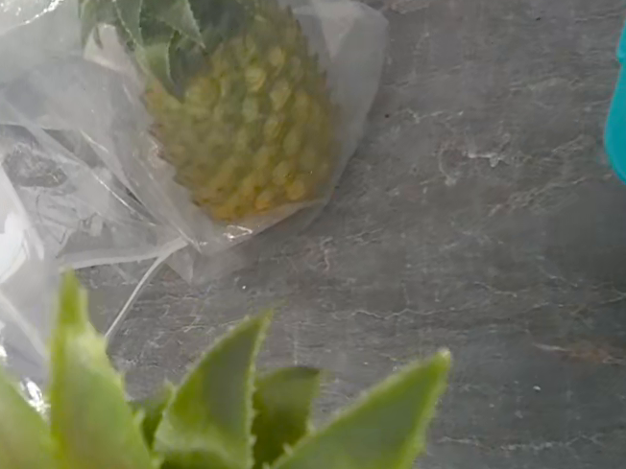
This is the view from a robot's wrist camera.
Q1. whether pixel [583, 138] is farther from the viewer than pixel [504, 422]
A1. yes

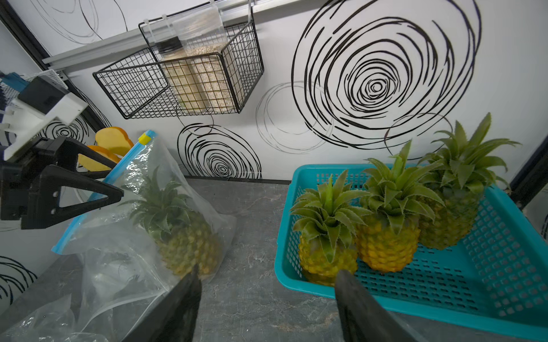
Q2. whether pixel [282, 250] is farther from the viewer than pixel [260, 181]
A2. no

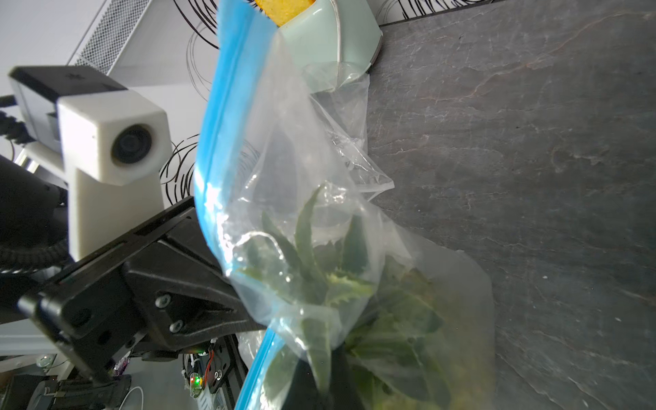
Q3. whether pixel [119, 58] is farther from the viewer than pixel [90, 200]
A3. yes

